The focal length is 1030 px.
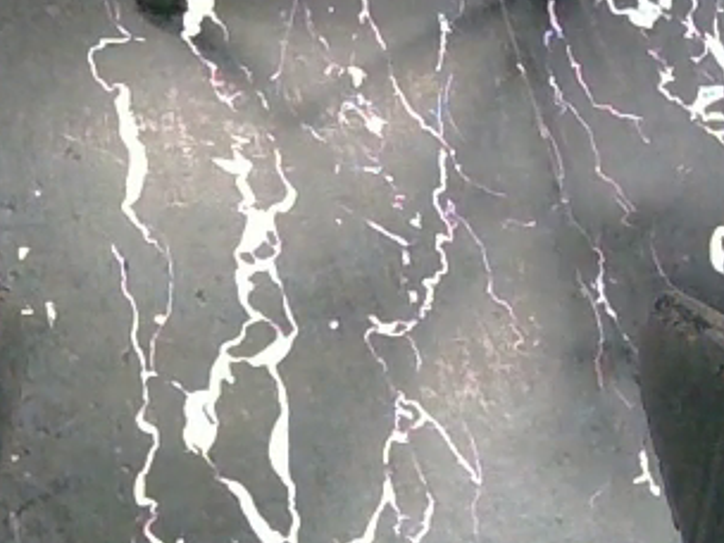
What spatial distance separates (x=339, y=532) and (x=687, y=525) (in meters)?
0.231

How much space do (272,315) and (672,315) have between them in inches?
9.54

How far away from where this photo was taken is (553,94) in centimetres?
41.8

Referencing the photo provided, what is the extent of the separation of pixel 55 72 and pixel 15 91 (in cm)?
1.6

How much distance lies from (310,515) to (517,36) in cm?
20.9

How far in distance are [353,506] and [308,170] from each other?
123 millimetres

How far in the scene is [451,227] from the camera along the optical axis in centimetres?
39.2

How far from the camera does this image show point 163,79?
0.387 m

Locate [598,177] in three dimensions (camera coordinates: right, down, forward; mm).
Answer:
(94, -38, 410)

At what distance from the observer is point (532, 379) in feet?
1.249

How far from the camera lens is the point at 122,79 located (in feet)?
1.260

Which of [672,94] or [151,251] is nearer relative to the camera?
[151,251]

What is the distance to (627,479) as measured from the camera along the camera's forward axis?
0.376 m

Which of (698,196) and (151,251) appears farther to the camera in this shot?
(698,196)

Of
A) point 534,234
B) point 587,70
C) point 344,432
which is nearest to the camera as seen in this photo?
point 344,432

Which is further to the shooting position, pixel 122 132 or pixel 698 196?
pixel 698 196

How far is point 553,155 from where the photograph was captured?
40.9cm

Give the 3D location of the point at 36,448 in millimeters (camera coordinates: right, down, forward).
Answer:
(-106, 57, 341)

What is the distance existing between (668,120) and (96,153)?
23.1cm

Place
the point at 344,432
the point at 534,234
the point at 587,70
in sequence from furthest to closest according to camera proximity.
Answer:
the point at 587,70 > the point at 534,234 > the point at 344,432

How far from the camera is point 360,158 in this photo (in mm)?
393

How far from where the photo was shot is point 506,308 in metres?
0.387

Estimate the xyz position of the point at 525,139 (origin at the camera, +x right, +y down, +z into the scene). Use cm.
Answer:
(6.5, -5.3, 40.9)
